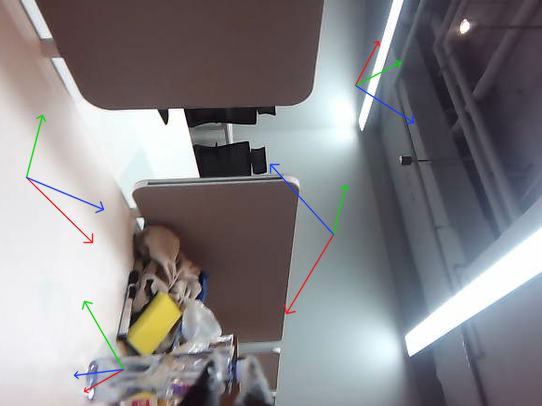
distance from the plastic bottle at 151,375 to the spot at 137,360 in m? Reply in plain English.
A straight line from the plastic bottle at 151,375 to the spot at 137,360 would be 0.035 m long.
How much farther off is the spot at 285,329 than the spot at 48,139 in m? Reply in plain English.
The spot at 285,329 is farther from the camera than the spot at 48,139 by 4.395 m.
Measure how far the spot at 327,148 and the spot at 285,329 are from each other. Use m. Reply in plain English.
The spot at 285,329 lies at a distance from the spot at 327,148 of about 2.686 m.
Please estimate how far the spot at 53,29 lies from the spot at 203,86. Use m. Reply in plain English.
Going straight from the spot at 53,29 to the spot at 203,86 covers 0.184 m.
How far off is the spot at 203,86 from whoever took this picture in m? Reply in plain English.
From where the picture was taken, the spot at 203,86 is about 0.571 m away.
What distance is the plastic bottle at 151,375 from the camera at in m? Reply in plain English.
The plastic bottle at 151,375 lies at roughly 0.622 m from the camera.
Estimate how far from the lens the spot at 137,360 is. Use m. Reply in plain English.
Relative to the camera, the spot at 137,360 sits at a depth of 0.641 m.
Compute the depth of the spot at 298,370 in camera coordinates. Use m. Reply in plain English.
The distance from the camera to the spot at 298,370 comes out to 4.723 m.
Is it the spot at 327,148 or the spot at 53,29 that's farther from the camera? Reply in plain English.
In this photo, of the spot at 327,148 and the spot at 53,29, the more distant one is the spot at 327,148.
